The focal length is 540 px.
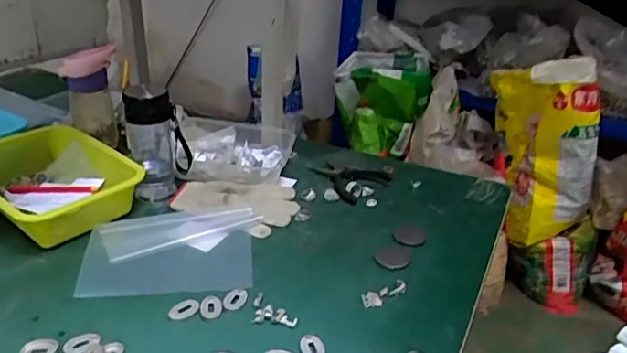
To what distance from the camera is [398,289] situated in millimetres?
706

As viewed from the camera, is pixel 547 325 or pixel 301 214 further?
pixel 547 325

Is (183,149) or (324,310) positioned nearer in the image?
(324,310)

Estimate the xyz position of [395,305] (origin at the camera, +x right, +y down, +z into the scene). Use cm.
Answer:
(10.4, 16.4, 68.2)

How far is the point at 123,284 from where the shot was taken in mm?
701

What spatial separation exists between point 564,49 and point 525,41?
0.147 metres

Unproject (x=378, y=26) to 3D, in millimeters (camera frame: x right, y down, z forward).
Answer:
(258, -594, 2126)

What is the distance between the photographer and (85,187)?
2.829 ft

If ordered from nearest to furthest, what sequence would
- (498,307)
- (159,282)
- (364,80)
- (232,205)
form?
(159,282) < (232,205) < (498,307) < (364,80)

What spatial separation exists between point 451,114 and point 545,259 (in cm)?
57.6

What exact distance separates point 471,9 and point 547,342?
131.8 centimetres

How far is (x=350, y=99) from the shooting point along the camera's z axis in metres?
2.041

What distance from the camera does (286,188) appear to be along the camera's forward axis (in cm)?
92.0

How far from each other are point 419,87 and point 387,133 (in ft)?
0.652

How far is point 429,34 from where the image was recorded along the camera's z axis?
7.068 ft

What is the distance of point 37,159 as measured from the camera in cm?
96.2

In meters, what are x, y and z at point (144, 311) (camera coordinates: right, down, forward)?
(-0.206, 0.165, 0.659)

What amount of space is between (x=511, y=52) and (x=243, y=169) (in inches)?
49.19

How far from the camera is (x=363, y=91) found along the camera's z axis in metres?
1.991

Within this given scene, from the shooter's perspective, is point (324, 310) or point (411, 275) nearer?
point (324, 310)

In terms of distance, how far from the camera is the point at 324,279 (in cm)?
71.9

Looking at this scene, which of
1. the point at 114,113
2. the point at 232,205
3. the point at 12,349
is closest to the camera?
the point at 12,349

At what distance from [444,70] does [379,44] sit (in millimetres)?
358
